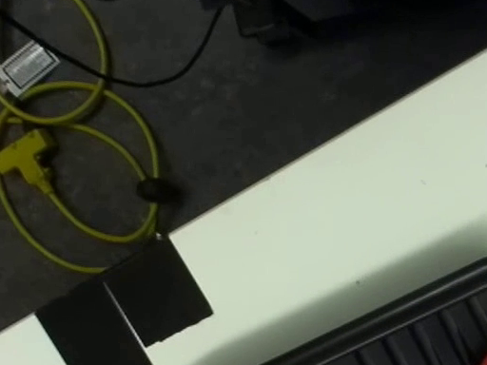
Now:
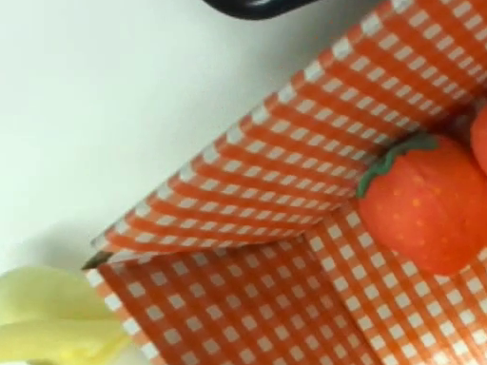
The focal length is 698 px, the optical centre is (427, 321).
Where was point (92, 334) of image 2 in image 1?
out of view
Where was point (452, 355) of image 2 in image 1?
out of view
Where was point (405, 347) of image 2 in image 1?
out of view
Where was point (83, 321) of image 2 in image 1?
out of view
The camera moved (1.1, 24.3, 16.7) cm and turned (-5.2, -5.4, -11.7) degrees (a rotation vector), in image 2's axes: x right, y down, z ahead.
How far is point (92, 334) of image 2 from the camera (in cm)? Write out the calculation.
In image 1: out of view, so can't triangulate
Depth ≈ 30.5 cm
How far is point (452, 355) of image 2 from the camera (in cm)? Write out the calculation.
In image 1: out of view, so can't triangulate
Depth ≈ 31.9 cm
